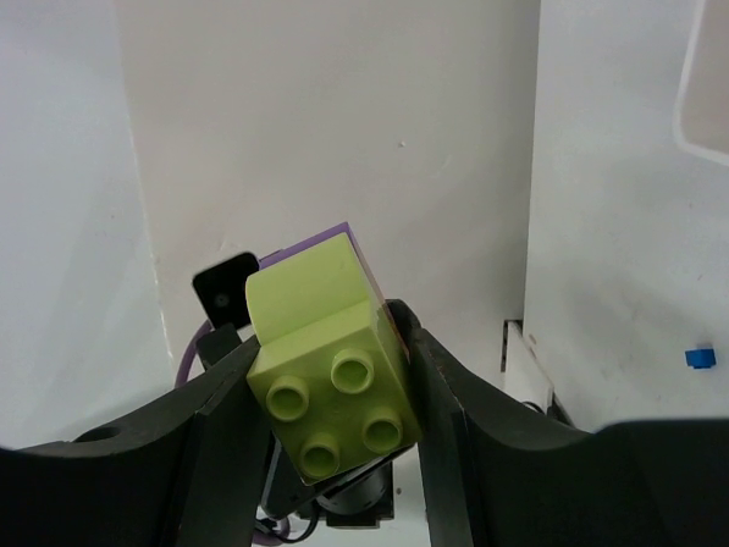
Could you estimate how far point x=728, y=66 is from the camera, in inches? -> 7.9 in.
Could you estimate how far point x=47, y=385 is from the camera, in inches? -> 31.4 in.
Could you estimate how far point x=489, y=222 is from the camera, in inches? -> 28.1 in.
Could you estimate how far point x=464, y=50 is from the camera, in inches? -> 25.1 in.
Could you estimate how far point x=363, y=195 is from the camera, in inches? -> 27.7 in.
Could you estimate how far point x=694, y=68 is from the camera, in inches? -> 8.0 in.
